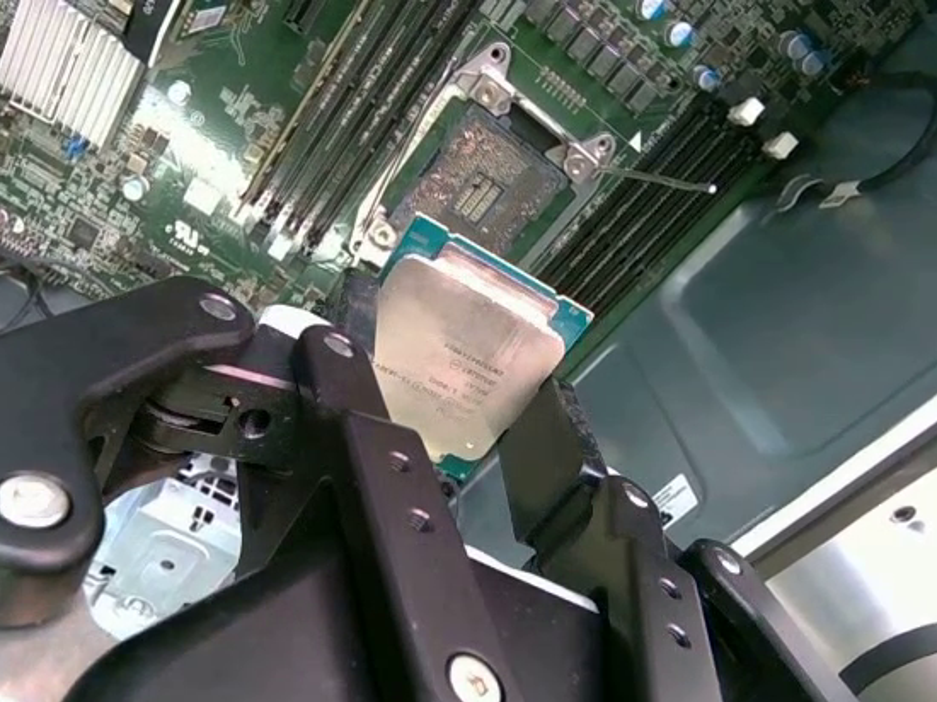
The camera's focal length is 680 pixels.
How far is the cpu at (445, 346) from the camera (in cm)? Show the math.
Actual size ~ 4.1 cm
Edge pixels: (376, 305), (529, 397)
Apparent size = sqrt((529 - 376)**2 + (397 - 305)**2) = 179 px
Depth = focal length * actual size / apparent size = 680 * 4.1 / 179 = 15.6 cm
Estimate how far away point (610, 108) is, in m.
0.263
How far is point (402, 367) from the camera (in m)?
0.149
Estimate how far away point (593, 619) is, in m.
0.090
